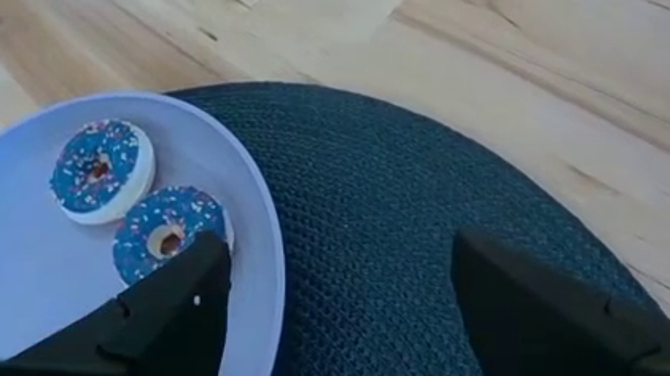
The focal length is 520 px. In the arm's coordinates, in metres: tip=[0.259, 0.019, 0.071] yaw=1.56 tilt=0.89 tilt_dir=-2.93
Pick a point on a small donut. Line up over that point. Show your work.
Small donut: at (102, 180)
Where the gripper would land: (386, 327)
Offset right in the picture ≈ -0.115 m
Offset up in the picture ≈ 0.064 m
Picture right, in the arm's axes = (cos(yaw), sin(yaw)) = (cos(1.56), sin(1.56)) = (0.011, 1.000)
Picture up, in the arm's axes = (-sin(yaw), cos(yaw)) = (-1.000, 0.011)
Move = offset right · picture right + offset up · picture up = -0.115 · (0.011, 1.000) + 0.064 · (-1.000, 0.011) = (-0.065, -0.114) m
Goal = tip + move = (0.259, 0.019) + (-0.065, -0.114) = (0.194, -0.095) m
Length of the move = √((-0.065)² + (-0.114)²) = 0.131 m
Lined up already (within 0.02 m)? 0.131 ≥ 0.02, so no
